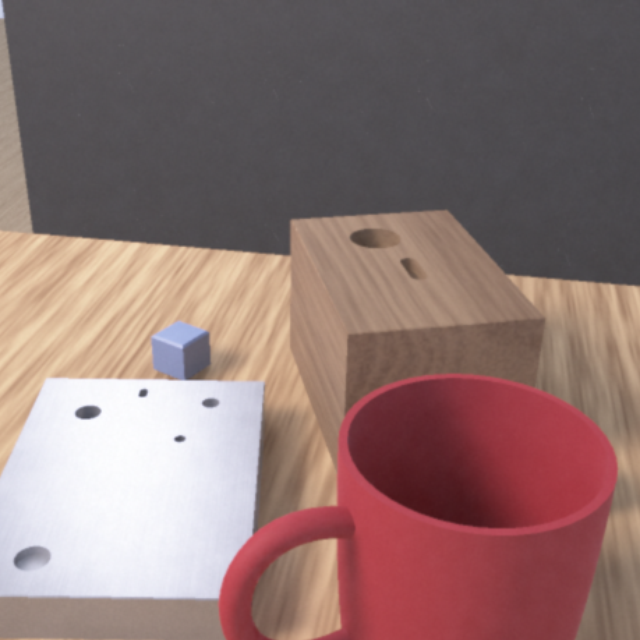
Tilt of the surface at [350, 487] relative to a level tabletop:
89°
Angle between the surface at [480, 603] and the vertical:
1°
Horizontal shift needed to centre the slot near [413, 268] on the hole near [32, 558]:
20.3 centimetres
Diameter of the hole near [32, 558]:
1.4 centimetres
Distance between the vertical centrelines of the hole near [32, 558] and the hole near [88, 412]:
9.8 centimetres
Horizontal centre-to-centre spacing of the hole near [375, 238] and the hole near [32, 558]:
21.9 centimetres
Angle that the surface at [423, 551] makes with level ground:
90°
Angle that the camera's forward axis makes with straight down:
62°
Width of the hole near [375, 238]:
2.6 centimetres
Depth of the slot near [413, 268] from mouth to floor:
0.7 centimetres
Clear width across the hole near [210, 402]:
0.9 centimetres
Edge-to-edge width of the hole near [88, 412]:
1.2 centimetres
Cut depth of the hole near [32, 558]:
0.4 centimetres
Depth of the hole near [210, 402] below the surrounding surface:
0.5 centimetres
